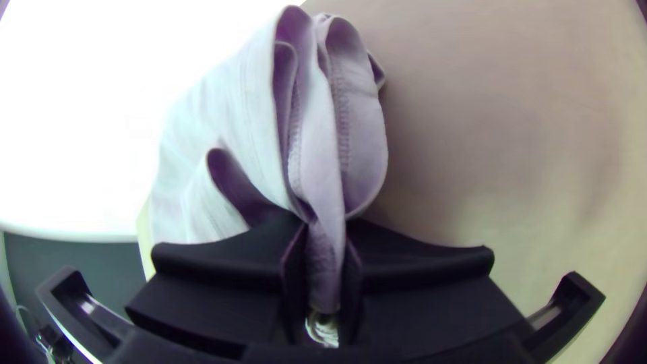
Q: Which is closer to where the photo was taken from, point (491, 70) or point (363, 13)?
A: That would be point (491, 70).
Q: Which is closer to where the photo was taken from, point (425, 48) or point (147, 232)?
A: That would be point (425, 48).
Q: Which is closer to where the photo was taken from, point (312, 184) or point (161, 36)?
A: That would be point (312, 184).
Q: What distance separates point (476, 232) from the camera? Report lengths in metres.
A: Maybe 0.077 m.
